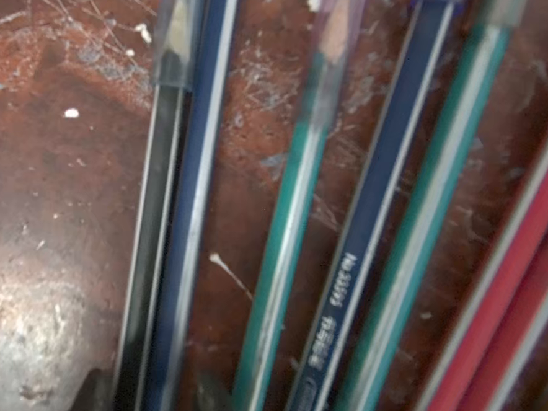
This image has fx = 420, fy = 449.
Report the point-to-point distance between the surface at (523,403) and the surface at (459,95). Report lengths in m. 0.067
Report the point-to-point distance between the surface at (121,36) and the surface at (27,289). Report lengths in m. 0.063
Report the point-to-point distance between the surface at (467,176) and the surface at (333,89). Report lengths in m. 0.038
